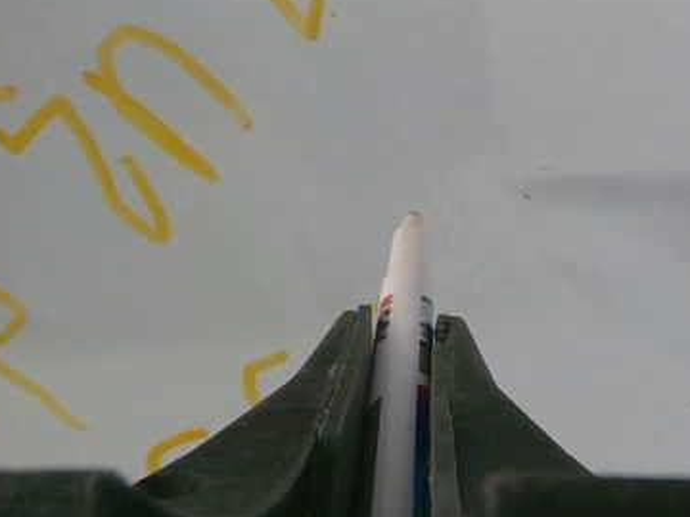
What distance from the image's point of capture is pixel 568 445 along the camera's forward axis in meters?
0.244

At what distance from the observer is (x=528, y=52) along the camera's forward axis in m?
0.197

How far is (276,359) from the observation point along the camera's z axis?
0.238m

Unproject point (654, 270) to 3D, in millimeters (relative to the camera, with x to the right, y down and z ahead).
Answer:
(84, 3, 218)

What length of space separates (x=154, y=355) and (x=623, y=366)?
13.3 centimetres

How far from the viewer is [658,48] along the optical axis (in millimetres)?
193

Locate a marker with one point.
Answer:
(397, 286)

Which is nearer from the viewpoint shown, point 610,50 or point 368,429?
point 368,429

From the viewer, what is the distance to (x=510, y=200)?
214 mm

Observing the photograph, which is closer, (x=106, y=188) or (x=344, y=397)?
(x=344, y=397)

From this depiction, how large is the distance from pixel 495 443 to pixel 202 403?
0.174 meters

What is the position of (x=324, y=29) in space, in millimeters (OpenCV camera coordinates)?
(-4, -55, 198)

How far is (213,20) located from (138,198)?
2.06 inches

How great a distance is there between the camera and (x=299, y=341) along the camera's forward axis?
236mm

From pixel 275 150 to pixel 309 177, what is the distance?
11mm

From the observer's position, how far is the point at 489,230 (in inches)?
8.58

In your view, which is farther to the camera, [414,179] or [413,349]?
[414,179]

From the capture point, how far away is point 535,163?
0.686 feet
